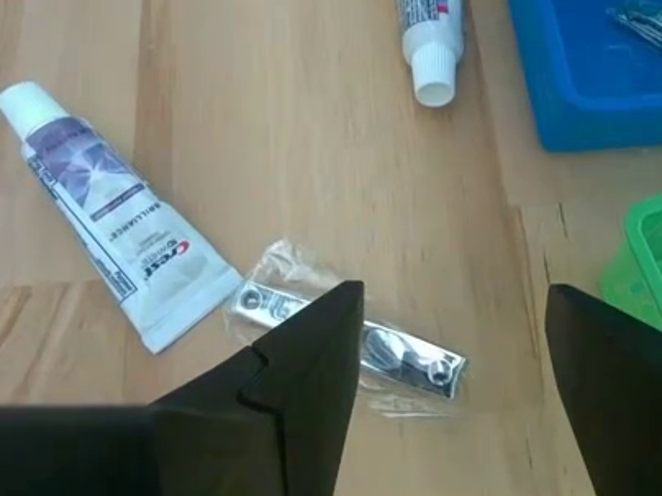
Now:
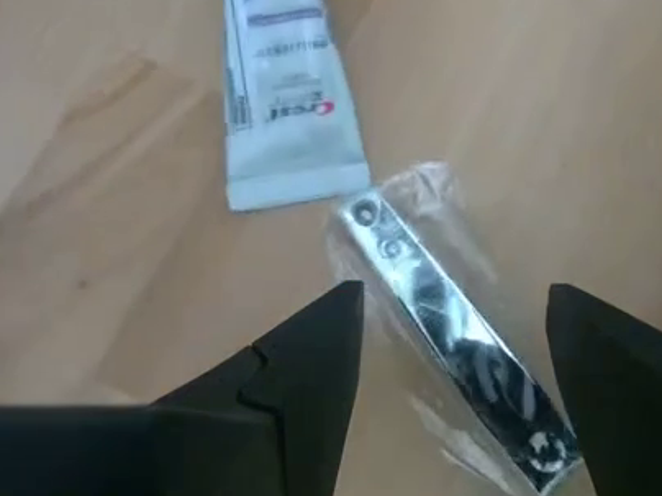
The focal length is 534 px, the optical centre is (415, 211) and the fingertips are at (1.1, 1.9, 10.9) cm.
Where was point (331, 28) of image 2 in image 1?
[155, 191]
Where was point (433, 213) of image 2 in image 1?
[296, 275]
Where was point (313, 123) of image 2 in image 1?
[180, 262]
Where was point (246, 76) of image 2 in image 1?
[112, 256]
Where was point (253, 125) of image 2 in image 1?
[137, 286]
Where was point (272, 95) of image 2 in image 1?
[140, 259]
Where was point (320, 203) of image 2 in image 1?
[216, 311]
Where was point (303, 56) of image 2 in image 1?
[147, 221]
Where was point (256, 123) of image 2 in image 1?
[138, 284]
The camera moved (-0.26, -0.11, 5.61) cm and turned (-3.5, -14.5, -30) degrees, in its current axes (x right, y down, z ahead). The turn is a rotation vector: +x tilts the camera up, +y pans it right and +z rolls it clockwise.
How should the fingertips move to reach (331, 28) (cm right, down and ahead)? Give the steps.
Same point in image 1: (155, 191)
Lens distortion: small
Corrected for the turn = (155, 191) rotated by (3.5, 14.5, 30) degrees = (348, 76)
Shift in y = 76 - 28 = 48 px
Pixels from centre = 76 - 211 = -135 px
Depth = (focal length · move down - pixels from centre · move ahead) / shift = (534 · (-0.11) - (-135) · 5.61) / 48 = (-58.74 - (-757.35)) / 48 = 698.61 / 48 = 14.6 cm
Right of the camera = (x - centre x) · depth / focal length = (331 - 415) · 14.6 / 534 = -2.3 cm
Down from the camera = (y - centre y) · depth / focal length = (28 - 211) · 14.6 / 534 = -5.0 cm
Offset = (right, down, depth) - fingertips = (-2.3, -5.0, 14.6) - (1.1, 1.9, 10.9) = (-3.4, -6.9, 3.7) cm
Is that point where the fingertips would close? no
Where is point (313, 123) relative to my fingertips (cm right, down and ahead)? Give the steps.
Same point in image 1: (180, 262)
Lens distortion: small
Corrected for the turn = (180, 262) rotated by (3.5, 14.5, 30) degrees = (336, 146)
Shift in x = 336 - 313 = 23 px
Pixels from centre = 336 - 415 = -79 px
Depth = (focal length · move right - pixels from centre · move ahead) / shift = (534 · (-0.26) - (-79) · 5.61) / 23 = (-138.84 - (-443.19)) / 23 = 304.35 / 23 = 13.2 cm
Right of the camera = (x - centre x) · depth / focal length = (313 - 415) · 13.2 / 534 = -2.5 cm
Down from the camera = (y - centre y) · depth / focal length = (123 - 211) · 13.2 / 534 = -2.2 cm
Offset = (right, down, depth) - fingertips = (-2.5, -2.2, 13.2) - (1.1, 1.9, 10.9) = (-3.6, -4.1, 2.3) cm
Is that point where the fingertips would close? no
